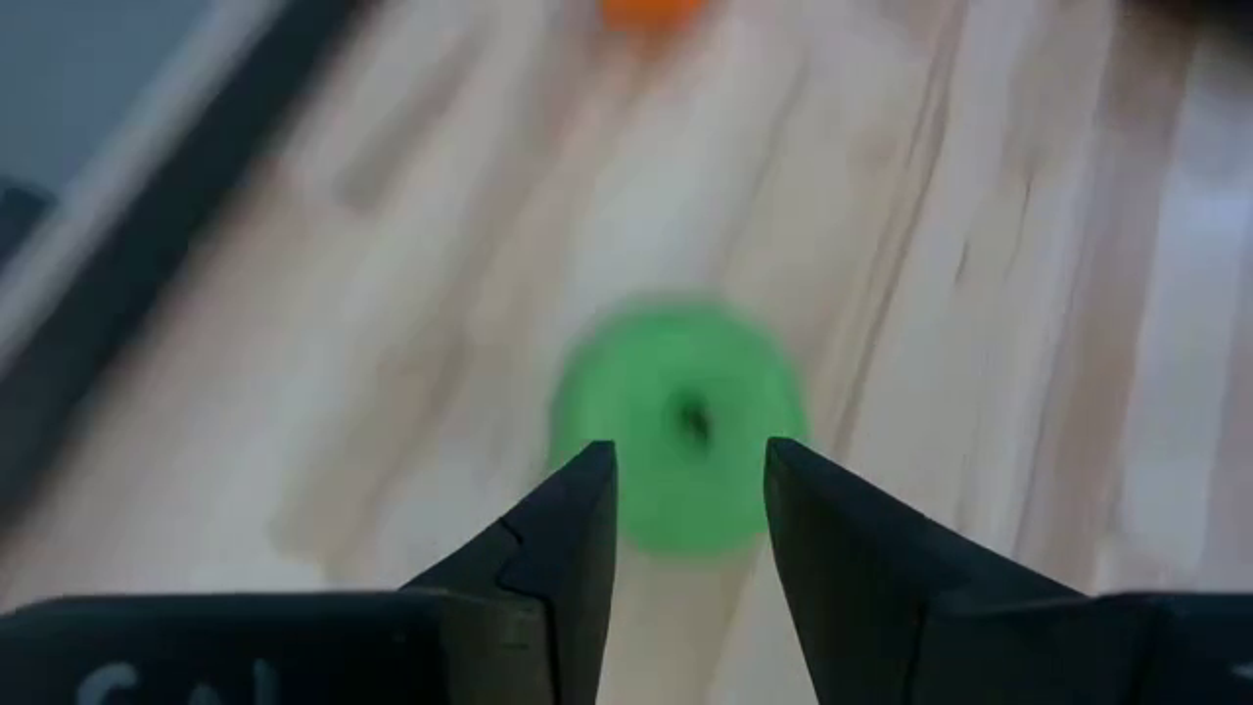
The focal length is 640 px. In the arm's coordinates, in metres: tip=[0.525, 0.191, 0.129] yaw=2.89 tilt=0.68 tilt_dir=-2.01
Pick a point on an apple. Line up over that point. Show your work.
Apple: pixel (674, 423)
Where the gripper would land: (636, 503)
Gap right in the image ~ 0.010 m
Gap up in the image ~ 0.021 m
Image right, in the arm's axes = (cos(yaw), sin(yaw)) = (cos(2.89), sin(2.89)) = (-0.969, 0.249)
Image up, in the arm's axes = (-sin(yaw), cos(yaw)) = (-0.249, -0.969)
Move = gap right * image right + gap up * image up = 0.010 * (-0.969, 0.249) + 0.021 * (-0.249, -0.969) = (-0.015, -0.018) m
New position = tip + move = (0.525, 0.191) + (-0.015, -0.018) = (0.510, 0.173) m
Length of the move = sqrt((-0.015)**2 + (-0.018)**2) = 0.023 m
Lined up to begin with (within 0.02 m)? 0.023 >= 0.02, so no
